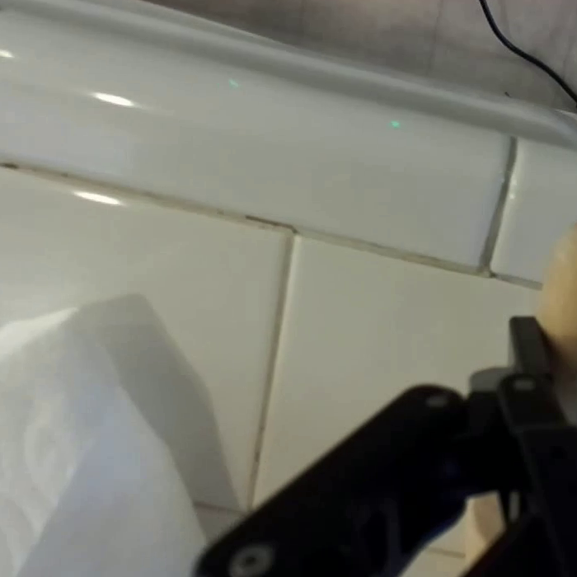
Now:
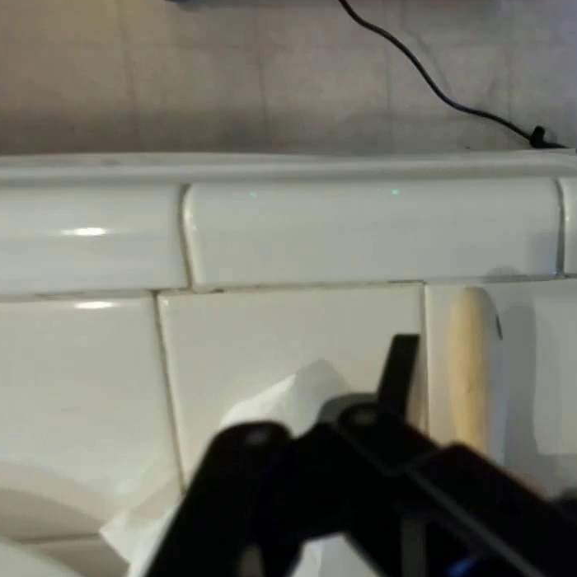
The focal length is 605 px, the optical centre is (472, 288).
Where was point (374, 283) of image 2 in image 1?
[226, 214]
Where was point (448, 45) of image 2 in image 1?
out of view
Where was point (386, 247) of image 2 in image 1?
[249, 169]
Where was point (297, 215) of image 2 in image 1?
[130, 89]
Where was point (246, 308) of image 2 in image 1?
[43, 201]
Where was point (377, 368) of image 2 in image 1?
[204, 324]
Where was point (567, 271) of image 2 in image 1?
[494, 268]
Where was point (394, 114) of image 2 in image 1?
[441, 35]
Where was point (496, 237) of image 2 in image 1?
[406, 197]
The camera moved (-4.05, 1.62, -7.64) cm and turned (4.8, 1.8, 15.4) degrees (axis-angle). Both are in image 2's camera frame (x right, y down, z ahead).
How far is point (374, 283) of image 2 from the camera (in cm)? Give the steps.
Match in image 1: (226, 214)
Lens distortion: small
With the camera's turn undone = (226, 214) rotated by (-4.8, -1.8, -15.4) degrees = (200, 335)
Shift in x = 200 - 374 = -174 px
Pixels from centre = 200 - 472 = -272 px
Depth = (focal length * move right - pixels from centre * move ahead) / shift = (605 * (-4.05) - (-272) * (-7.64)) / (-174) = (-2450.25 - 2078.08) / (-174) = -4528.33 / (-174) = 26.0 cm
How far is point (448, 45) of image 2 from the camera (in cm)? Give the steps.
Match in image 1: out of view, so can't triangulate
Depth by eye: about 113.8 cm
